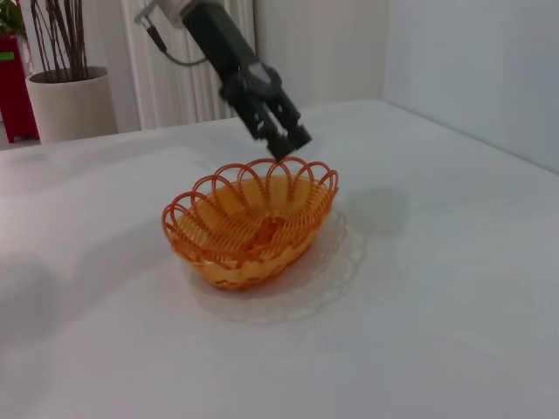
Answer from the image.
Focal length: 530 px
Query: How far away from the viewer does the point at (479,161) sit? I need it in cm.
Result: about 58 cm
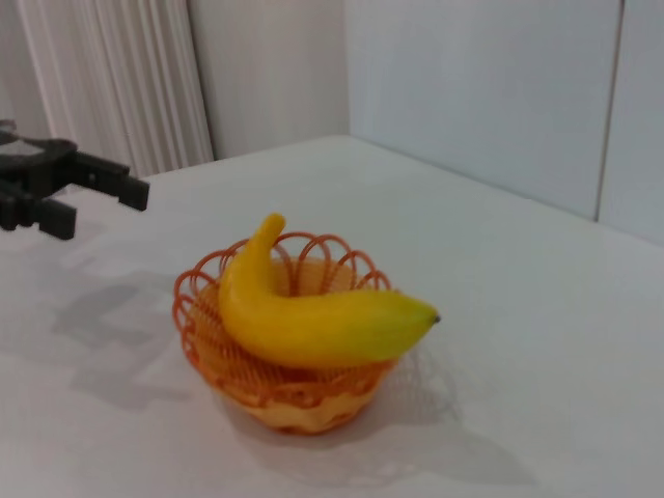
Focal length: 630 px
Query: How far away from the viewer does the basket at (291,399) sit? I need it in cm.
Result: about 28 cm
